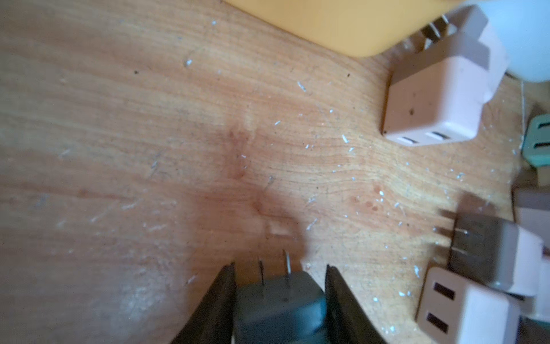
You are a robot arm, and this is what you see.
Input: does the table at pixel (x=148, y=148) exceed 40 millimeters in distance from the camera
Answer in JSON.
Output: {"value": true}
Input: Need depth of the blue plug at pixel (x=279, y=303) from the camera. (Unit: millimetres) Roughly is fine. Answer in JSON.
Output: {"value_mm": 75}
Input: Check if the surface at (x=454, y=54) is closer to camera than the surface at (x=351, y=67). Answer in JSON.
Output: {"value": true}
Input: How far back from the lens is the surface at (x=424, y=247) in millimetres? Roughly is fine. Answer in JSON.
Output: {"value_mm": 131}
Input: Please verify whether the lens is less than 210 millimeters from the surface at (x=393, y=139). Answer in JSON.
Output: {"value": true}
